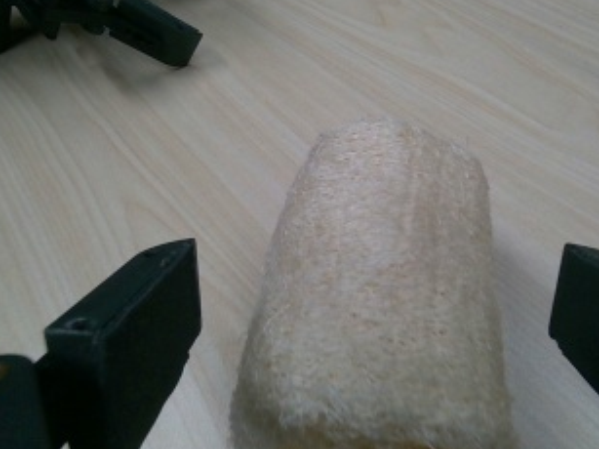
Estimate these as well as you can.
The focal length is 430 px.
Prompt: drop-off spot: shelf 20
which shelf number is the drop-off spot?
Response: shelf 20

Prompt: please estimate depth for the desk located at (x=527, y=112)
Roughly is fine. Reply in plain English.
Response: The desk located at (x=527, y=112) sits about 7 in away.

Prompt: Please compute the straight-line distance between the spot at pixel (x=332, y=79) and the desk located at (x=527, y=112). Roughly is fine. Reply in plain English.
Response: Best guess: 4 in.

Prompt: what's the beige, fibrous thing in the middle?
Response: a loofah sponge

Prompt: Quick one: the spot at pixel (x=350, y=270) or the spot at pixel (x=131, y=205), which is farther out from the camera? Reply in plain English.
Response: The more distant is the spot at pixel (x=131, y=205).

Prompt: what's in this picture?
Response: a beige loofah sits on a light wood-grain surface between black gripper fingers, with another dark object in the top left corner.

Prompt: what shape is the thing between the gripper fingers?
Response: it's roughly a cylinder with rounded edges.

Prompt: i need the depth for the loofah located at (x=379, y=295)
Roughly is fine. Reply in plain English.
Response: Depth: 3 in.

